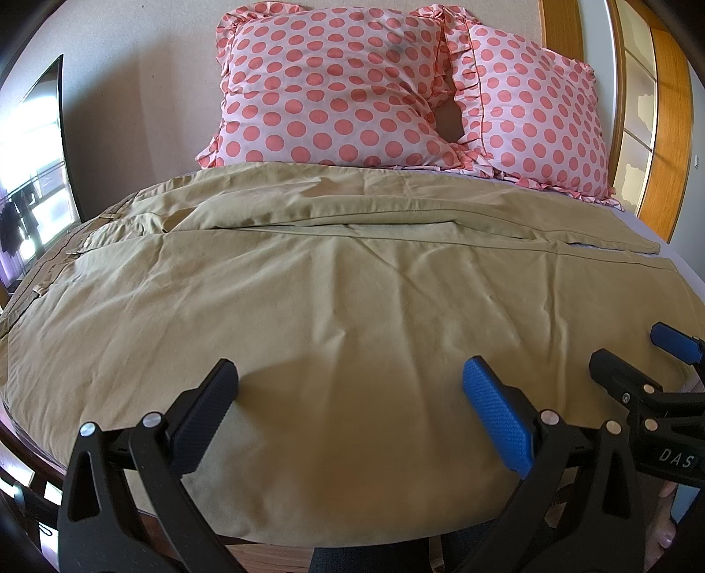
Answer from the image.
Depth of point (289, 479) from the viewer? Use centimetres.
Roughly 7.8 centimetres.
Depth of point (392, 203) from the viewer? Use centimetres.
Roughly 22.0 centimetres.
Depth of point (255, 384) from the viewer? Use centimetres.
Roughly 11.1 centimetres.
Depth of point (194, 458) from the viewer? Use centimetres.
Roughly 6.2 centimetres.
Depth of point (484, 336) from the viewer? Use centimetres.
Roughly 13.3 centimetres.
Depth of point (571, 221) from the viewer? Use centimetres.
Roughly 26.5 centimetres.
